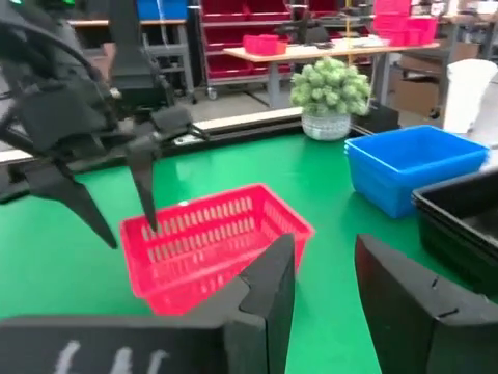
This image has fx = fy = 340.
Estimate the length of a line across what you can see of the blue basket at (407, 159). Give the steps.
True size ≈ 16.3 cm
Edges: (353, 182), (487, 155)
Apparent size = √((487 - 353)² + (182 - 155)²) = 137 px
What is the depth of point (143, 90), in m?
0.51
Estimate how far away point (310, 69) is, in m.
0.59
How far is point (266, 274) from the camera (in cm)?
7.4
